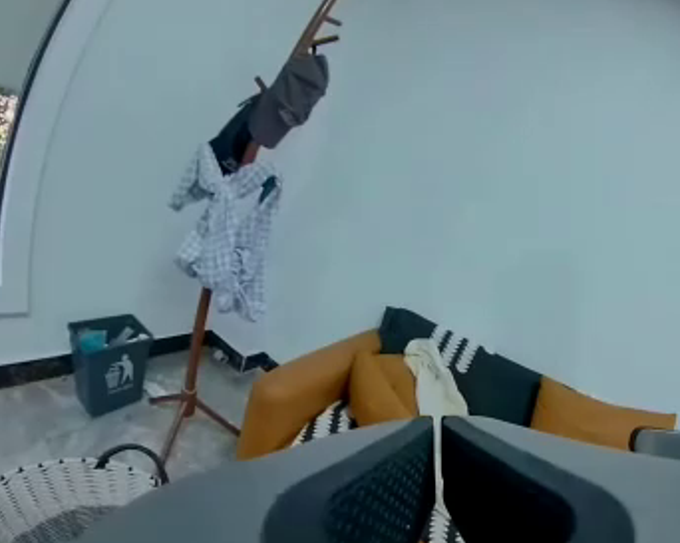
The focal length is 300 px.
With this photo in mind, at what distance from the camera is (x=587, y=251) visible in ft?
2.653

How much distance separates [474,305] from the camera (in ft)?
3.357

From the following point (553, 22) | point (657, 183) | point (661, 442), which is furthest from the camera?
point (553, 22)

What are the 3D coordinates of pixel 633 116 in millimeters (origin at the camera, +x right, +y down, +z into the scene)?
(1053, -618, 698)

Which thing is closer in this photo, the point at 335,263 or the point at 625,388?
the point at 625,388

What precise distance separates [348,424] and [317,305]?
25.69 inches

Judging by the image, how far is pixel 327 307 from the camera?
1.348 metres

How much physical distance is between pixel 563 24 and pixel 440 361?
150.2cm

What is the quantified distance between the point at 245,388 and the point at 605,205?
170.1 centimetres

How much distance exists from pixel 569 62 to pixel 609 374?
126.6 centimetres

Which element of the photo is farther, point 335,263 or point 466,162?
point 335,263

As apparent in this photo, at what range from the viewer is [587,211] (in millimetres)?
808

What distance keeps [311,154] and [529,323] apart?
1.208 metres

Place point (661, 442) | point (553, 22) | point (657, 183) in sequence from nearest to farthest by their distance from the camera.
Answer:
point (661, 442) < point (657, 183) < point (553, 22)

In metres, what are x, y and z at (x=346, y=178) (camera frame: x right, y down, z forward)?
(0.020, -0.408, 1.307)

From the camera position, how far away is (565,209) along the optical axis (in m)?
0.850

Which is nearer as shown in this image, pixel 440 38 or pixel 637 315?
pixel 637 315

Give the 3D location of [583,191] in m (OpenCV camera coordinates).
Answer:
(0.847, -0.298, 0.815)

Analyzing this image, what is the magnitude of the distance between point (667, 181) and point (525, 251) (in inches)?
24.78

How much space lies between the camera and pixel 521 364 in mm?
925

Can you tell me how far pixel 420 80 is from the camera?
1144mm

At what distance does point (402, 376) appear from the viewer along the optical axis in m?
0.909

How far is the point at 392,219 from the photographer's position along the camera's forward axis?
47.01 inches
